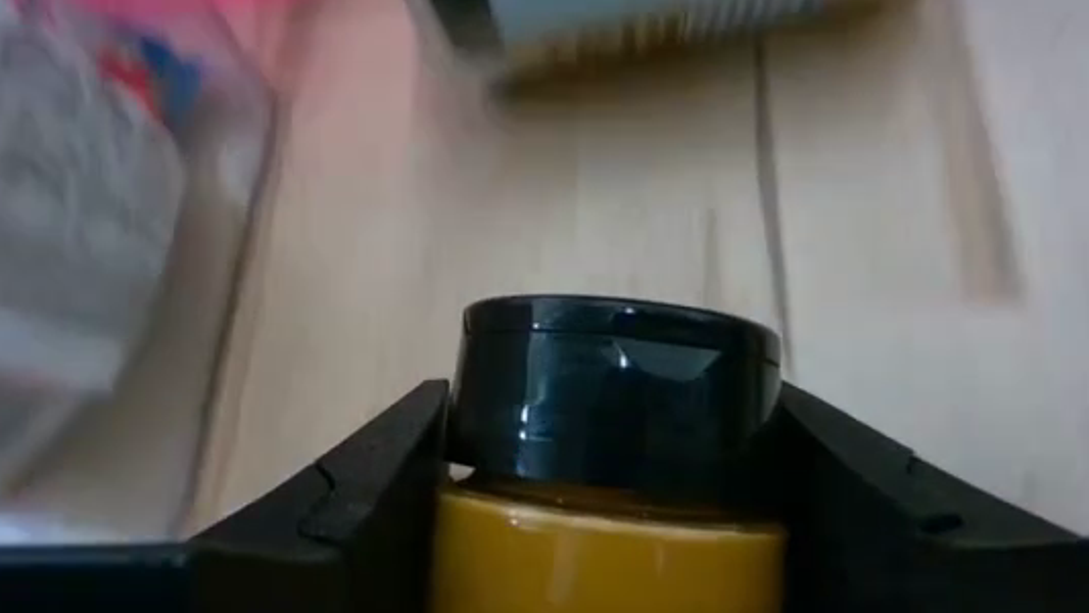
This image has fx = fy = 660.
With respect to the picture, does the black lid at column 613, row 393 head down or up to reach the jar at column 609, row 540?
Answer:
down
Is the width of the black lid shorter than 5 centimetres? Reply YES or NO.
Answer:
YES
